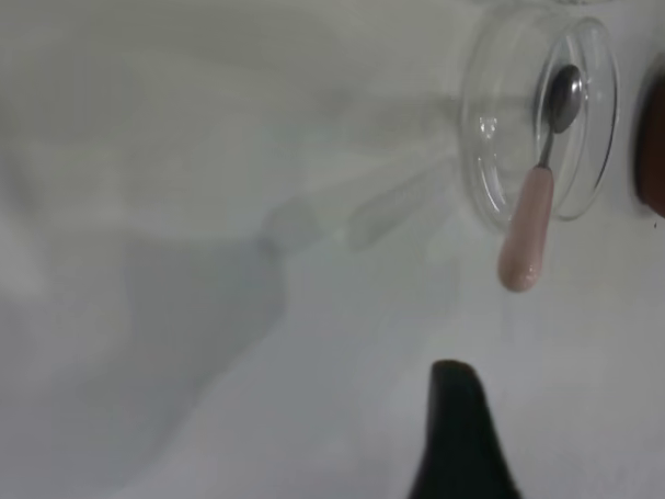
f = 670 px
How far away from the viewer does pixel [522, 443] sit?
Options: 50.7 centimeters | 32.2 centimeters
Answer: 32.2 centimeters
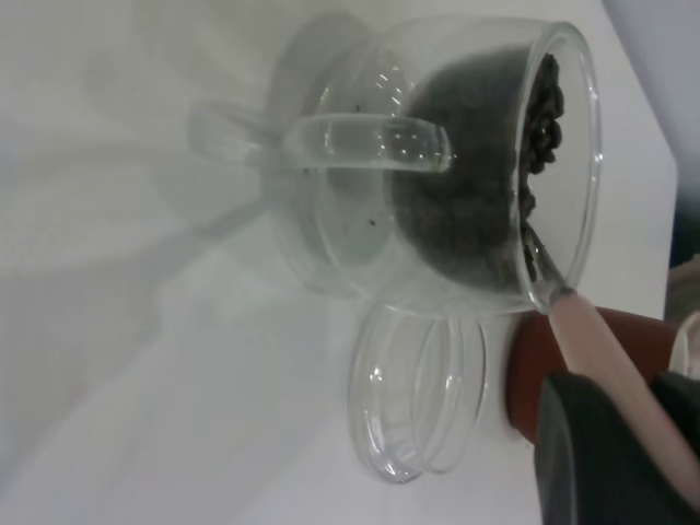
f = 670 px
How far away from the viewer does pixel [491, 336] sit?
Options: 24.6 centimeters | 95.5 centimeters | 38.6 centimeters | 60.7 centimeters
Answer: 38.6 centimeters
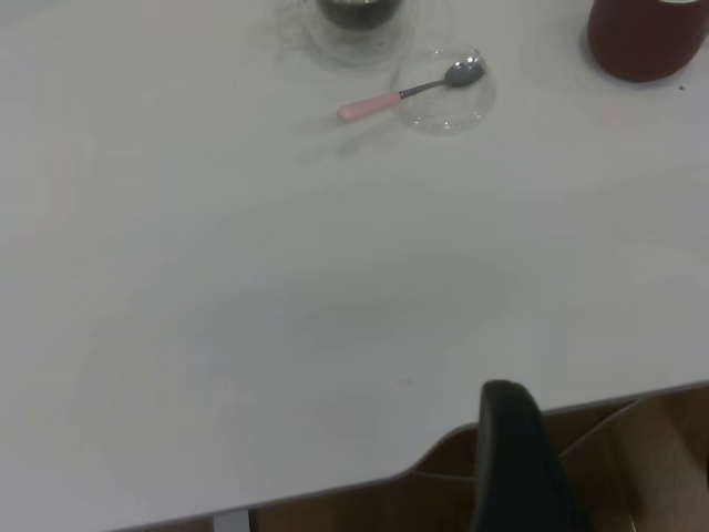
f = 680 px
How far away from the viewer does pixel [604, 492] sit?
Options: 141.8 centimeters | 93.1 centimeters
Answer: 141.8 centimeters
